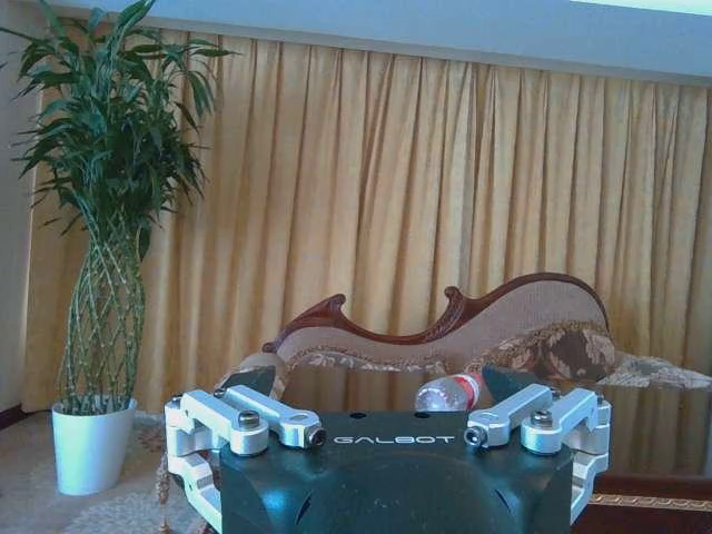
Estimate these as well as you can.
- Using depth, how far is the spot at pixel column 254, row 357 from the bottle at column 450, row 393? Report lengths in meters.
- 1.53 m
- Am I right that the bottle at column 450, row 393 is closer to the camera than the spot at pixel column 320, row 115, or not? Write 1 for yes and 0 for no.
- 1
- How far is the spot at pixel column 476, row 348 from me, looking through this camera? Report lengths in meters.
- 2.09 m
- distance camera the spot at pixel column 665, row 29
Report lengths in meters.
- 2.07 m
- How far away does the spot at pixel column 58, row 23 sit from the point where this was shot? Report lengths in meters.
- 1.83 m
